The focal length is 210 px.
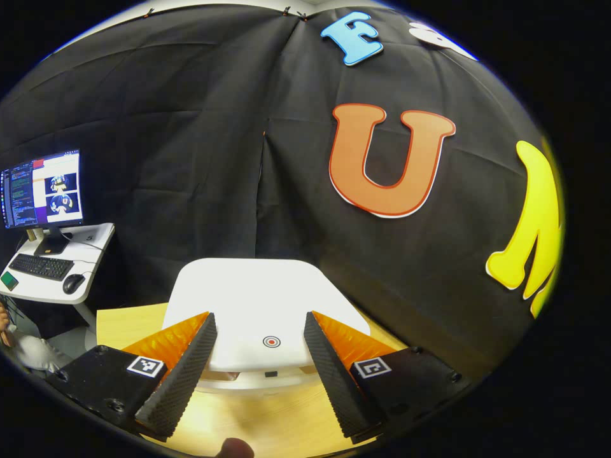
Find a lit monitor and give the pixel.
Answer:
(42, 189)

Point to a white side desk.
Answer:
(84, 254)

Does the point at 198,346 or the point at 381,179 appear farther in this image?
the point at 381,179

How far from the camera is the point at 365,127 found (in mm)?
410

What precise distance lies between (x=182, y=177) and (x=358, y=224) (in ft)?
1.908

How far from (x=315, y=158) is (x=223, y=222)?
0.425 metres

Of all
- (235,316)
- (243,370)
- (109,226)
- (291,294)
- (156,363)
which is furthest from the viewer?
(109,226)

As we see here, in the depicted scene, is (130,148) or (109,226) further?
(109,226)

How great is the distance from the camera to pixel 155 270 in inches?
27.33

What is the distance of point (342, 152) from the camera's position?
1.549 ft

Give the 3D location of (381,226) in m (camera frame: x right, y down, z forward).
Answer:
(0.171, -0.007, 0.433)

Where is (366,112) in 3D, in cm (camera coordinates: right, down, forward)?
(15.8, -30.9, 39.7)

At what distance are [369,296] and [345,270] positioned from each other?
10.3 cm

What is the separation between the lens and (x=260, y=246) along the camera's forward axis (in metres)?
0.773

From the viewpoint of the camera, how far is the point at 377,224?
44.1cm

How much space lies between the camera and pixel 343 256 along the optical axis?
20.78 inches

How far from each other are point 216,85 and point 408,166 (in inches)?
24.89

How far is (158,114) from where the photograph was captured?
431 mm

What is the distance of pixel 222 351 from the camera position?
122 mm
